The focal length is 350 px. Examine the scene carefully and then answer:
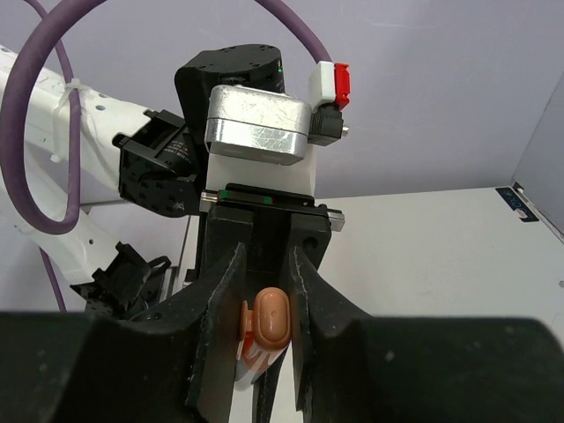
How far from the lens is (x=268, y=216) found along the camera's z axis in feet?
0.566

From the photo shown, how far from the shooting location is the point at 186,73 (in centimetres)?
20.5

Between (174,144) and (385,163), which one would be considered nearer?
(174,144)

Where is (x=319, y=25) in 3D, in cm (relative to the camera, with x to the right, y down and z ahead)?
(6.1, -31.5, 56.7)

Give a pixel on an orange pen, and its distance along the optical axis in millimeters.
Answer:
[270,322], 118 millimeters

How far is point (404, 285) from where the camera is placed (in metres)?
0.541

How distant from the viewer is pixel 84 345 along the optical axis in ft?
0.109

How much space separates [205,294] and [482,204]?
69.9 centimetres

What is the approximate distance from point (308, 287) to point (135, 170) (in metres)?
0.201

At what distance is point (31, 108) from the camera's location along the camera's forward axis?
0.260m

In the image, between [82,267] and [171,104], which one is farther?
[171,104]

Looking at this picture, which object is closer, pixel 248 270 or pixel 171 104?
pixel 248 270

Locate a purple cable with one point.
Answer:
[302, 33]

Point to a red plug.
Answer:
(339, 81)

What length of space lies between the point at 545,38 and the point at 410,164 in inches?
12.29

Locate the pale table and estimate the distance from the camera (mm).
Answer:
[441,256], 578 mm

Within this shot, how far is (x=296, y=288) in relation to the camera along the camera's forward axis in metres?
0.100

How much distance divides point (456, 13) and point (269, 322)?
2.128ft

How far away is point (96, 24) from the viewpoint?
1.774 ft

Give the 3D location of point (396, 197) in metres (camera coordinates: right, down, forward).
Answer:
(0.228, -0.038, 0.689)

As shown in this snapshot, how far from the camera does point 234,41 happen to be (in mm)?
572
